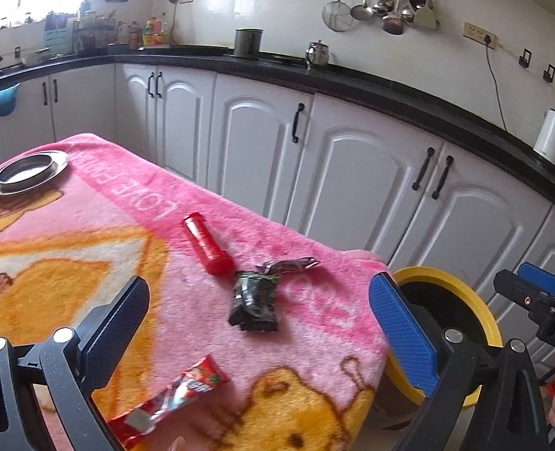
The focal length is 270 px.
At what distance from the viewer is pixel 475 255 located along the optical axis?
639mm

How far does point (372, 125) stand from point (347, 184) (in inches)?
7.72

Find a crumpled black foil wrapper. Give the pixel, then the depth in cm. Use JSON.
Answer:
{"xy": [255, 301], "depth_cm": 25.5}

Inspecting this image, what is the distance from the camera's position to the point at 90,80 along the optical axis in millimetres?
1055

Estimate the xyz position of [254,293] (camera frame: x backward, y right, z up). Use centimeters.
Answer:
(-26.2, -2.2, -6.7)

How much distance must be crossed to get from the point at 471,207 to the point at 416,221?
175 millimetres

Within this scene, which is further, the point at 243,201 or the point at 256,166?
the point at 243,201

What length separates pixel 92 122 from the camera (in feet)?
3.935

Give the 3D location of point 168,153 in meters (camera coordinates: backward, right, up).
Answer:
(-1.196, -0.523, 0.345)

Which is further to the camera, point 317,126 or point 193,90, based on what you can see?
point 193,90

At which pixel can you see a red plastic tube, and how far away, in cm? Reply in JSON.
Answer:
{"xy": [206, 244], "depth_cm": 29.8}

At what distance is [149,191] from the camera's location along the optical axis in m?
0.398

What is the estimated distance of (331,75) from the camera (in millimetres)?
895

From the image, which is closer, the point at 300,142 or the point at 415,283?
the point at 415,283

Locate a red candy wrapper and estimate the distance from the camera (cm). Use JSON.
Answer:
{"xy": [167, 399], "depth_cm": 15.9}

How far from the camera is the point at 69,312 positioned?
0.658 ft

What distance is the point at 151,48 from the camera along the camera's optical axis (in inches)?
40.08

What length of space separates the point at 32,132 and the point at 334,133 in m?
1.438

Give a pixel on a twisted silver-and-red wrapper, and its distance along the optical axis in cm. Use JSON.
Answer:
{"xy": [290, 265], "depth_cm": 30.9}

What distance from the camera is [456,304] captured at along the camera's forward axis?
42.2 centimetres

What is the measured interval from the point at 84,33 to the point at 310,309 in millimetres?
2107
